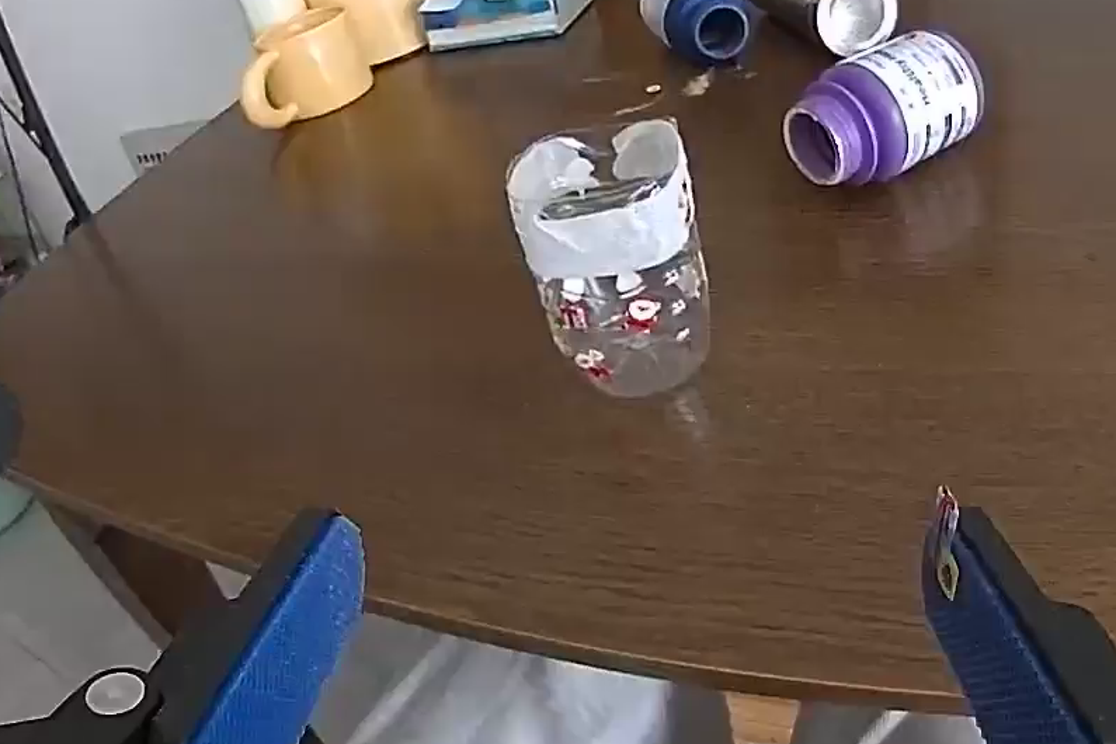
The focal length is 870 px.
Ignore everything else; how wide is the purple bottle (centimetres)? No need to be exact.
6
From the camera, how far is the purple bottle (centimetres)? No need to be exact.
38
